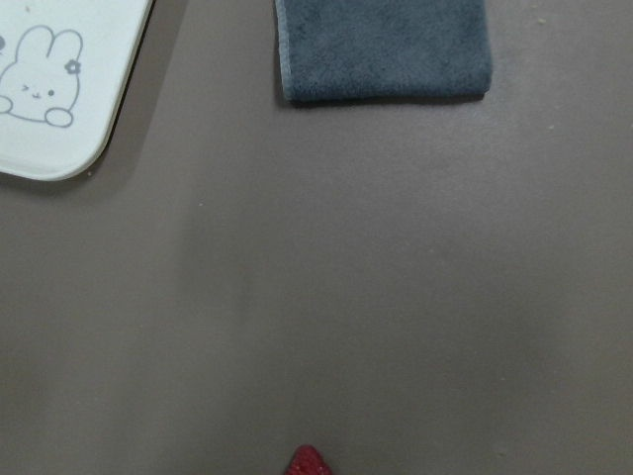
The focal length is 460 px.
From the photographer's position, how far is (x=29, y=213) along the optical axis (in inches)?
10.75

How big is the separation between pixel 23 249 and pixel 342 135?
0.659 feet

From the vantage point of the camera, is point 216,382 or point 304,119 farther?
point 304,119

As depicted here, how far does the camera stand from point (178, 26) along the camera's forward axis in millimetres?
287

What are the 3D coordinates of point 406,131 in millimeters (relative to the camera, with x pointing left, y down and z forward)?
(-52, -62, 269)

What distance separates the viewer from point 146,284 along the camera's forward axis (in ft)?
0.863

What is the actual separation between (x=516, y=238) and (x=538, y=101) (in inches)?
3.27

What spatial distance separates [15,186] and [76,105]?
6.1 centimetres

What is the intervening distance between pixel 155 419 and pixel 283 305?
9.3 cm

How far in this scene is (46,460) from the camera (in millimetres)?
250

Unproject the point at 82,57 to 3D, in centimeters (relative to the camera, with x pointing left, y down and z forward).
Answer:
(14.7, -11.1, 28.6)

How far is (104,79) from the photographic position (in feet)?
0.926

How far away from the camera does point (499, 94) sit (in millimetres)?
269

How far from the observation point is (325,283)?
0.846 ft

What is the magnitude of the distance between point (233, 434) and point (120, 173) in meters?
0.164

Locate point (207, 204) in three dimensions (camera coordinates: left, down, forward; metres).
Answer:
(0.065, -0.019, 0.268)

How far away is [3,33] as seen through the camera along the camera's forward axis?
0.291m

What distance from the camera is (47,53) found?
28.7cm

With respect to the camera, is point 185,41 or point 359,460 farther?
point 185,41

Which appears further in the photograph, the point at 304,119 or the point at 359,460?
the point at 304,119

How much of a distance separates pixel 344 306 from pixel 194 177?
0.116m
